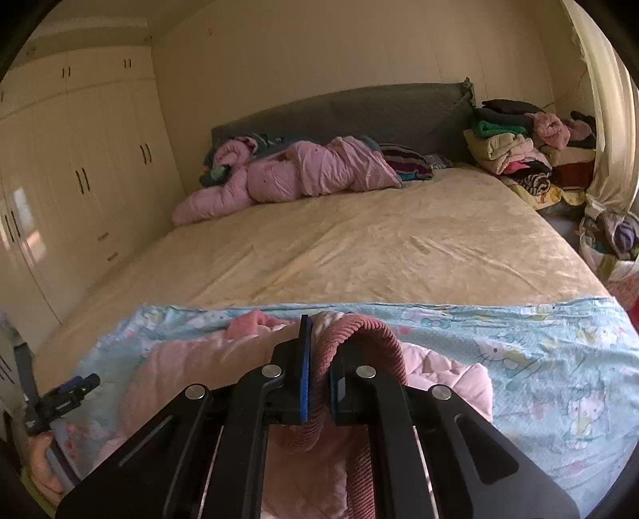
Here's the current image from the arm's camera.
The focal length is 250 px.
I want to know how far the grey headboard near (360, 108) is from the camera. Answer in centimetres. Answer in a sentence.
In camera coordinates, the grey headboard near (360, 108) has a depth of 145 cm.

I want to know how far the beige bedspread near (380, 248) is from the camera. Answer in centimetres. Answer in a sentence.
In camera coordinates, the beige bedspread near (380, 248) has a depth of 63 cm.

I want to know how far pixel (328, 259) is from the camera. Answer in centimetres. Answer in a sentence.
In camera coordinates, pixel (328, 259) has a depth of 63 cm.

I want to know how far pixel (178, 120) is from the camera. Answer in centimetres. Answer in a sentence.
In camera coordinates, pixel (178, 120) has a depth of 195 cm.

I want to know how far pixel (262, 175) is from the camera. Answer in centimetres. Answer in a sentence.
In camera coordinates, pixel (262, 175) has a depth of 122 cm.

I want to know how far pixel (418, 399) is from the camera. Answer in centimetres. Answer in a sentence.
In camera coordinates, pixel (418, 399) has a depth of 6 cm.

